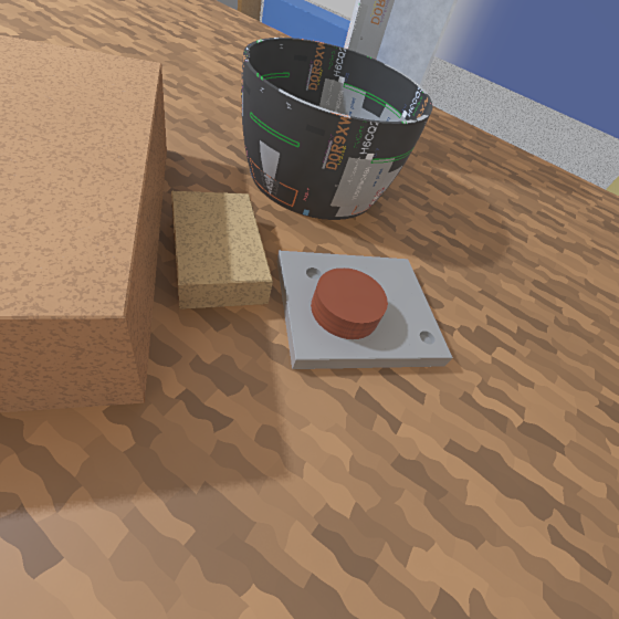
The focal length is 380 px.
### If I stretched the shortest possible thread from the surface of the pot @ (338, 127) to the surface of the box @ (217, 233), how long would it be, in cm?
3 cm.

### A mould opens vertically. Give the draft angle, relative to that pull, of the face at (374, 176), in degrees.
8 deg.

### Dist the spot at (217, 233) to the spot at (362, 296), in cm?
10 cm.

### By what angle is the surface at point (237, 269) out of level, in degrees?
0 deg.

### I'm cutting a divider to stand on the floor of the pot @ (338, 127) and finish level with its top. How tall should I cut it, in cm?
9 cm.

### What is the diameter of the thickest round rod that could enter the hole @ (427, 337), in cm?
1 cm.

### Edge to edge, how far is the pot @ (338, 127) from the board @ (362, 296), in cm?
5 cm.

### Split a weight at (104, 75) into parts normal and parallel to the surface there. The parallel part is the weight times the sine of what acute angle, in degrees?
0 deg.

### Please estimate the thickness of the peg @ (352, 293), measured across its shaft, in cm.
4 cm.

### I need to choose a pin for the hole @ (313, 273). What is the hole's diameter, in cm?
1 cm.

